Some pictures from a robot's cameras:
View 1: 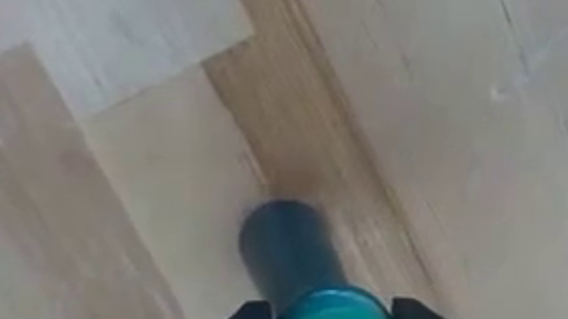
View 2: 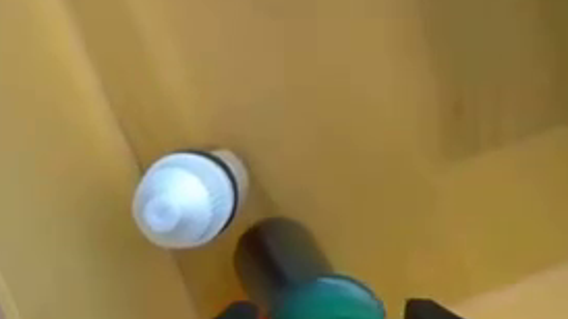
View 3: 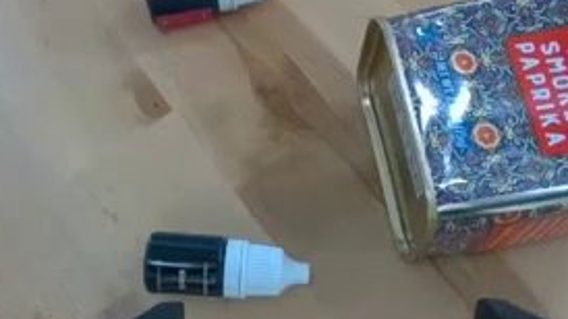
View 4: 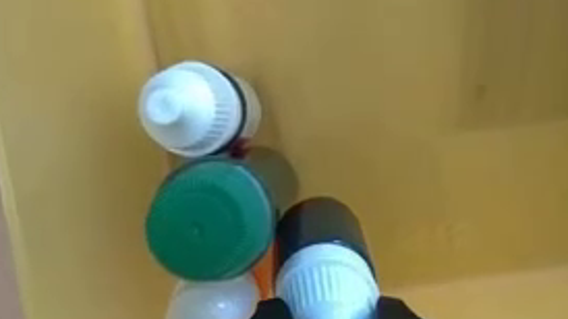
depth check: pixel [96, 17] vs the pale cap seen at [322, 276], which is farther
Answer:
pixel [96, 17]
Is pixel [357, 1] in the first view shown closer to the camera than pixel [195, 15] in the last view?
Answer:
yes
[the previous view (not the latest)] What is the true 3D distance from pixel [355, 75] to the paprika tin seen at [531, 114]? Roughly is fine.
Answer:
3 inches
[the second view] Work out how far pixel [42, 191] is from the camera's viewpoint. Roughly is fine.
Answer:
5 inches
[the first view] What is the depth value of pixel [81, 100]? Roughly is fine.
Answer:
6 inches
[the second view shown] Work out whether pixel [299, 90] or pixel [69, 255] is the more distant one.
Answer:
pixel [299, 90]
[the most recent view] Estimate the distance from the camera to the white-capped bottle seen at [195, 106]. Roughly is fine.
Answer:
5 inches
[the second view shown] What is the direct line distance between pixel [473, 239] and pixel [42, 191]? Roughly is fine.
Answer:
4 inches
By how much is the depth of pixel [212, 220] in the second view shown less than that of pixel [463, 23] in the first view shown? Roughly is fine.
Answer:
1 inch
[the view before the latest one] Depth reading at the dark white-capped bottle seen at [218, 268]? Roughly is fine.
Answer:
8 inches
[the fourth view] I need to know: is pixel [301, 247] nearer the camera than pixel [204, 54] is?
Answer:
yes
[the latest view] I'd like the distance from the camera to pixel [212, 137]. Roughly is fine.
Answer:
5 inches
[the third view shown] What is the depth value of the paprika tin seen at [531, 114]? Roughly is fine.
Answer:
7 inches
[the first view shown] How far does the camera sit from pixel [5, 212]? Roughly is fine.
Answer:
6 inches
